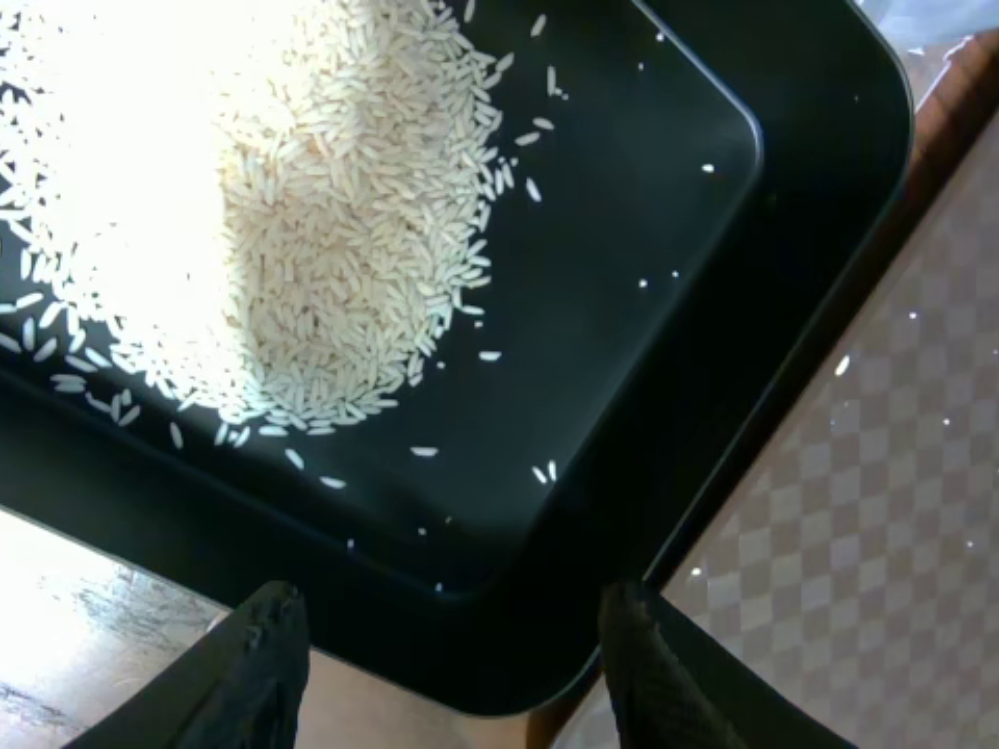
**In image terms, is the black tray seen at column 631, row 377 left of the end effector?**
no

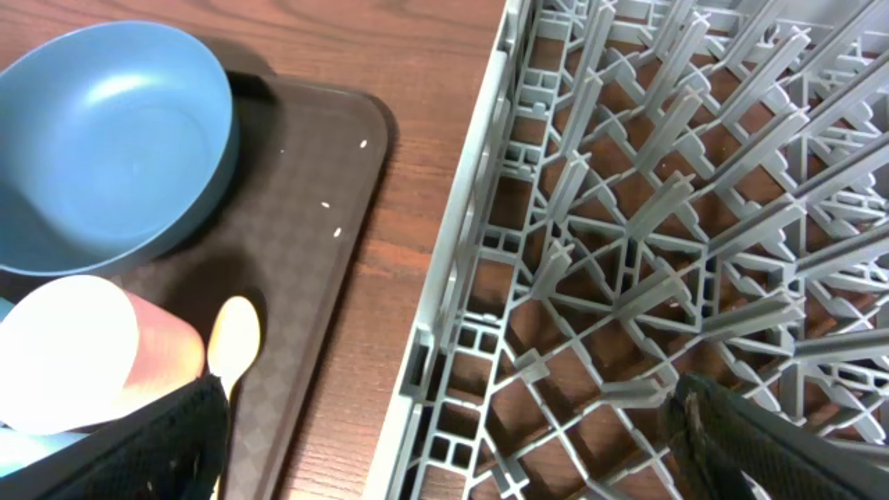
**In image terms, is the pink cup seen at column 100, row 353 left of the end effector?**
yes

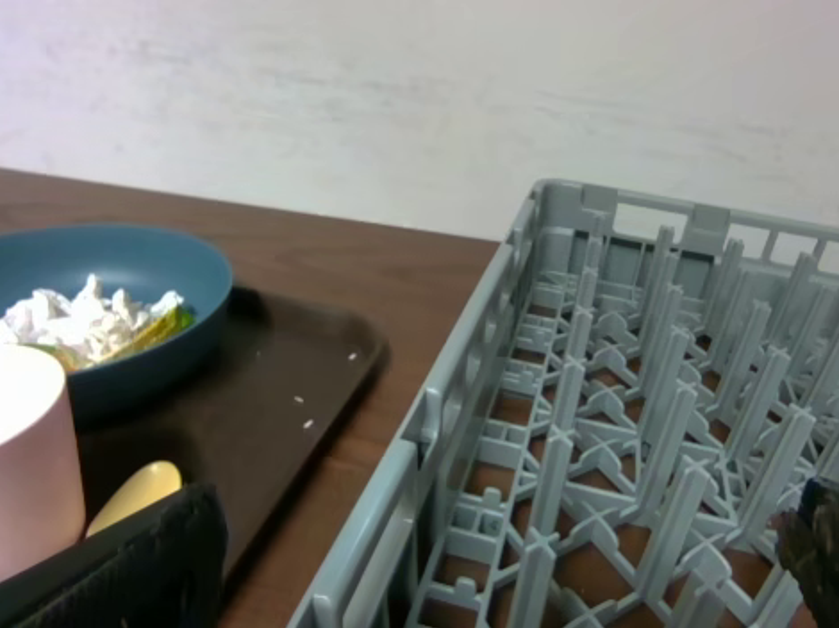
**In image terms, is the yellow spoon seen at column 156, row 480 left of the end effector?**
yes

